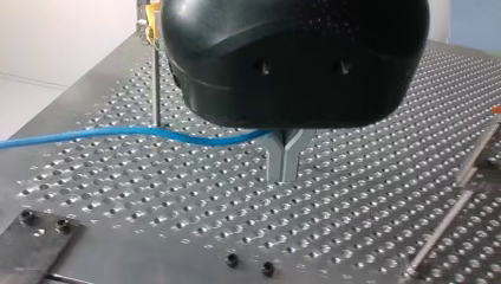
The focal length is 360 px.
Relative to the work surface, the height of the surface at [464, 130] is 0.0 inches.
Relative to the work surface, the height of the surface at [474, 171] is 4.7 inches.
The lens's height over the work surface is 10.2 inches.
